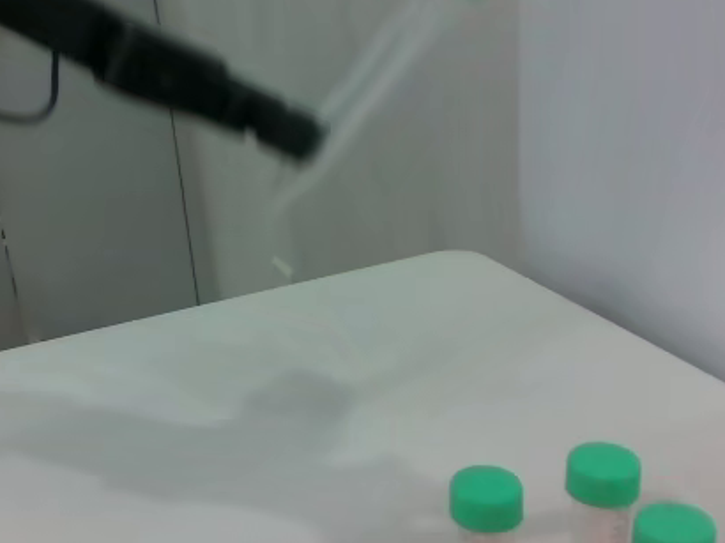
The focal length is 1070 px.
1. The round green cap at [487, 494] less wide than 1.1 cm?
nope
